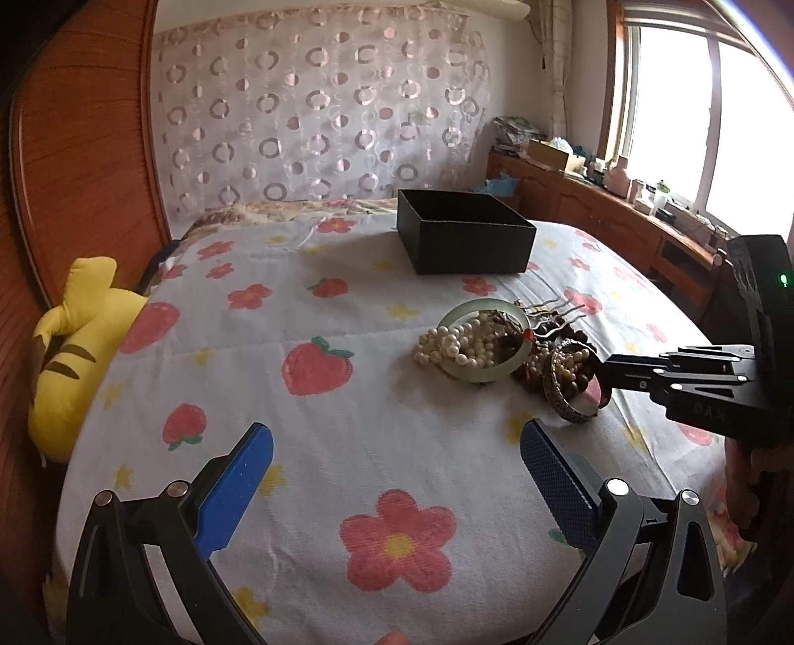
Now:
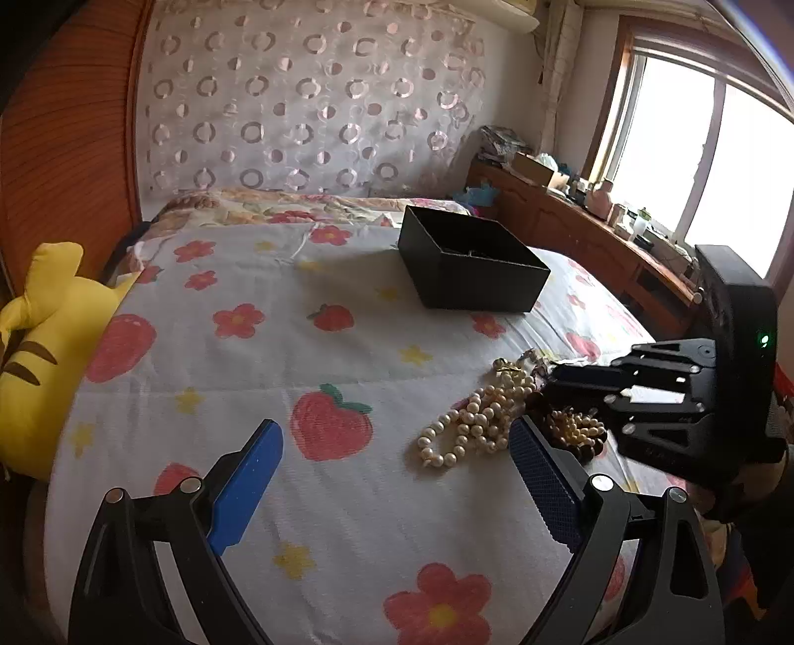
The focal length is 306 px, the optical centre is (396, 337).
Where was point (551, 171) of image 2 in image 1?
[566, 155]
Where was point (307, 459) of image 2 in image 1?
[292, 395]
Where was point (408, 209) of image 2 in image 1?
[400, 192]
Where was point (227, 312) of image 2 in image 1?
[240, 292]
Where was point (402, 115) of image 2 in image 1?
[413, 116]
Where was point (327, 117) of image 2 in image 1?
[340, 126]
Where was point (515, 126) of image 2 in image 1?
[526, 115]
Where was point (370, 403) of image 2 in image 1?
[353, 349]
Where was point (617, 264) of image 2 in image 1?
[641, 239]
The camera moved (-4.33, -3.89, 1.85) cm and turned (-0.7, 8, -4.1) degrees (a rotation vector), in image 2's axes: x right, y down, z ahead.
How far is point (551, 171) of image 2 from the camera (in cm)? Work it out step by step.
Same point in image 1: (566, 155)
Lens distortion: too large to triangulate
Depth by eye ≈ 144.4 cm
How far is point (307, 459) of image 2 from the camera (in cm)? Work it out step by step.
Same point in image 1: (292, 395)
Lens distortion: too large to triangulate
Depth by eye ≈ 15.3 cm
